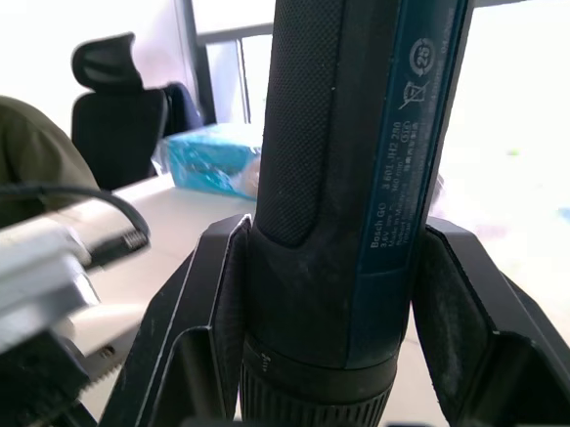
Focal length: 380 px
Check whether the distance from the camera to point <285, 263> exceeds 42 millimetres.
Yes

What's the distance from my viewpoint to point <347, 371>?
Point <347, 371> sits 78 millimetres from the camera.

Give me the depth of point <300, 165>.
From the look of it, point <300, 165> is 68 millimetres from the camera.

